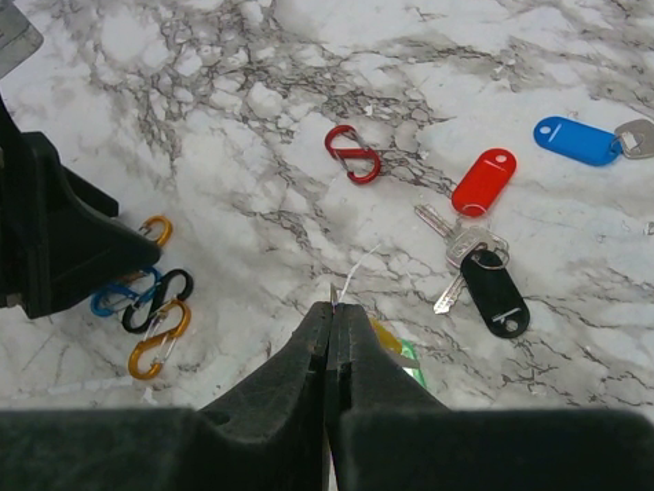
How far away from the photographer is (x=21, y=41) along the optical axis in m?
0.238

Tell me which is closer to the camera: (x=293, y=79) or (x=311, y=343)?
(x=311, y=343)

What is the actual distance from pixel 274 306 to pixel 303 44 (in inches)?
8.18

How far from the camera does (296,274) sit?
1.053ft

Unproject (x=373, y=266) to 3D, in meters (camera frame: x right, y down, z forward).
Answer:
(0.027, 0.012, 0.305)

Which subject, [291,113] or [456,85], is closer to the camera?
[456,85]

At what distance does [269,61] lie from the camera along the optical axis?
41.3cm

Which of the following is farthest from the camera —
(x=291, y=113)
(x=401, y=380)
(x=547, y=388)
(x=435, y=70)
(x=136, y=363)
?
(x=291, y=113)

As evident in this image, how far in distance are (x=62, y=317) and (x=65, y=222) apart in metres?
0.110

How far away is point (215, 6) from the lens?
1.536 feet

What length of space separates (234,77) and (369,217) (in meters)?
0.176

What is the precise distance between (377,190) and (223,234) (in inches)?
4.09

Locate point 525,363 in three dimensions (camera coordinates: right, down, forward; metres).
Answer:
(0.095, 0.057, 0.254)

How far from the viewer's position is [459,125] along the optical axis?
327 millimetres

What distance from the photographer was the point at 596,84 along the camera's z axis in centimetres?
30.7

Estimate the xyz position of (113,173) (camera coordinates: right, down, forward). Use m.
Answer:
(-0.160, -0.054, 0.417)

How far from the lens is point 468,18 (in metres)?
0.363

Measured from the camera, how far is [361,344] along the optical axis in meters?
0.108

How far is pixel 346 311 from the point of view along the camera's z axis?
0.136 metres

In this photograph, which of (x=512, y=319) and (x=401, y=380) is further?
(x=512, y=319)

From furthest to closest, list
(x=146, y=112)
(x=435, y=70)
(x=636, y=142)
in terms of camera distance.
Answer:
(x=146, y=112)
(x=435, y=70)
(x=636, y=142)

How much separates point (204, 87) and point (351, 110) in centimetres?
13.2

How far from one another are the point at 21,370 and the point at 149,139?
183 mm
